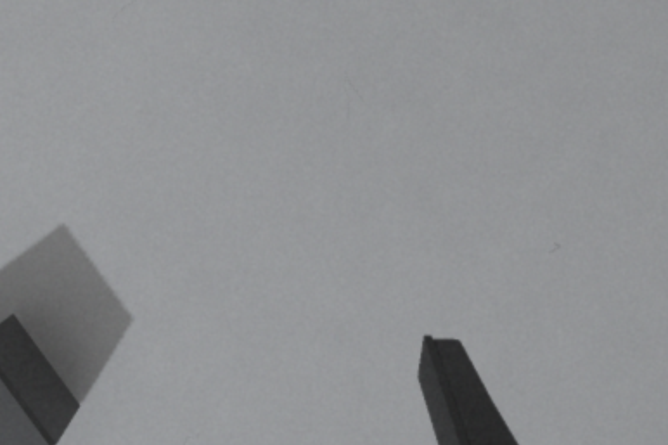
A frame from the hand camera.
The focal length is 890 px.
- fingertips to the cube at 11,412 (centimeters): 7.2
